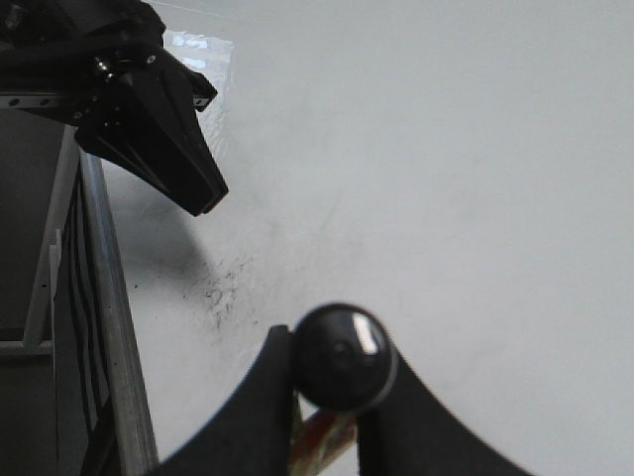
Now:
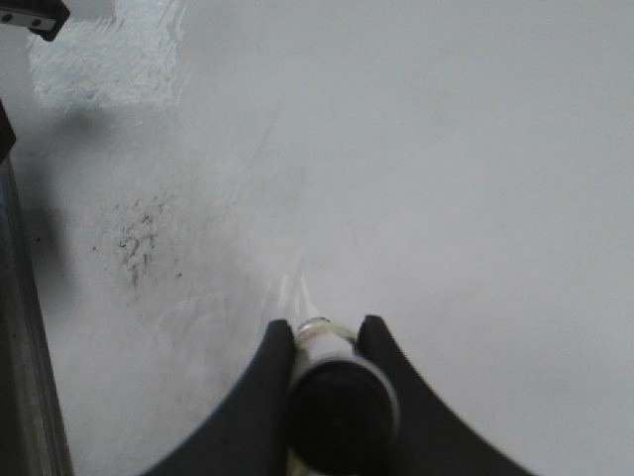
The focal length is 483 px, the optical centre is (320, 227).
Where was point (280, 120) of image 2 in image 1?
[343, 204]
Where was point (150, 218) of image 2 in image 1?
[232, 275]
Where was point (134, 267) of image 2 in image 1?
[217, 313]
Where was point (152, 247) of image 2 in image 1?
[233, 298]
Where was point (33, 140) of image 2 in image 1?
[133, 204]
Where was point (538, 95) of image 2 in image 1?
[552, 201]
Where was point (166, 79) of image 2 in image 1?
[249, 165]
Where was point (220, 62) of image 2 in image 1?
[294, 155]
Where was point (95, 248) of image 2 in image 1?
[185, 296]
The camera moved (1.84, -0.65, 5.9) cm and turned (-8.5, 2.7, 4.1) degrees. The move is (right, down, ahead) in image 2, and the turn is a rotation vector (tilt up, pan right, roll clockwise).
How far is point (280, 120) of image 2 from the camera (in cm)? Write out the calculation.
Match in image 1: (343, 204)
Lens distortion: small
Without the rotation = (343, 204) rotated by (8.5, -2.7, -4.1) degrees = (316, 130)
Shift in x = 316 − 280 = 36 px
Pixels from centre = 316 − 320 = -4 px
Depth = (focal length × move right − pixels from centre × move ahead) ÷ shift = (483 × 1.84 − (-4) × 5.9) ÷ 36 = (888.72 − (-23.6)) ÷ 36 = 912.32 ÷ 36 = 25.3 cm
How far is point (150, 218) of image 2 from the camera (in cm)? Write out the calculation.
Match in image 1: (232, 275)
Lens distortion: small
Without the rotation = (232, 275) rotated by (8.5, -2.7, -4.1) degrees = (210, 210)
Shift in x = 210 − 150 = 60 px
Pixels from centre = 210 − 320 = -110 px
Depth = (focal length × move right − pixels from centre × move ahead) ÷ shift = (483 × 1.84 − (-110) × 5.9) ÷ 60 = (888.72 − (-649)) ÷ 60 = 1537.72 ÷ 60 = 25.6 cm
